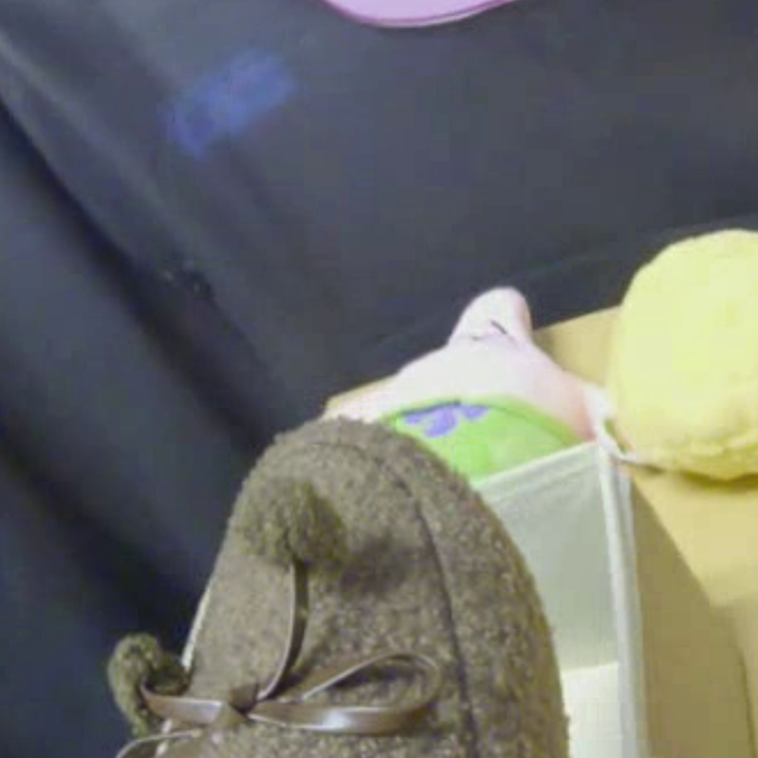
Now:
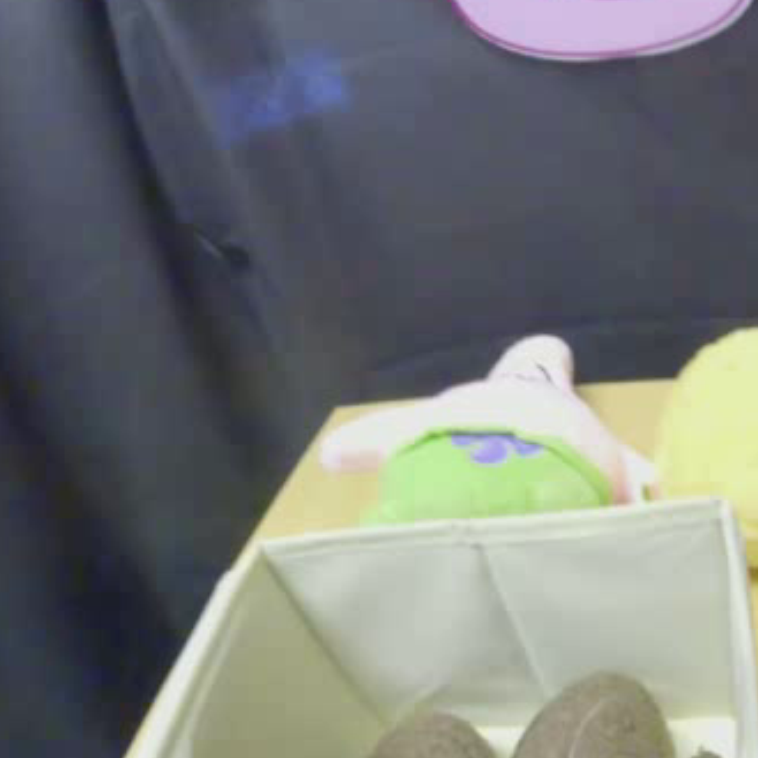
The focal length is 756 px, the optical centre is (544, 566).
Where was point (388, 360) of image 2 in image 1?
[372, 339]
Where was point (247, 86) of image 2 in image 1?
[151, 125]
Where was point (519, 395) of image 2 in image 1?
[468, 358]
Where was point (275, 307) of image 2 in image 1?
[250, 317]
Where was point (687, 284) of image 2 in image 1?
[642, 204]
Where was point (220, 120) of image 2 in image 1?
[134, 164]
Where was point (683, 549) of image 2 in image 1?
[580, 498]
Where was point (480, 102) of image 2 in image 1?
[380, 80]
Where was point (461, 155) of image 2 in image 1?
[373, 135]
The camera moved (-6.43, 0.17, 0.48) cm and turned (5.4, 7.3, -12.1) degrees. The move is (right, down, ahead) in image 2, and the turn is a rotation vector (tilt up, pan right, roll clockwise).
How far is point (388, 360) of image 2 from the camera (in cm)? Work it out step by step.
Match in image 1: (372, 339)
Lens distortion: too large to triangulate
Estimated depth ≈ 79.6 cm
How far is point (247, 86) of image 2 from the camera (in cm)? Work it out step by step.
Match in image 1: (151, 125)
Lens distortion: too large to triangulate
Estimated depth ≈ 55.9 cm
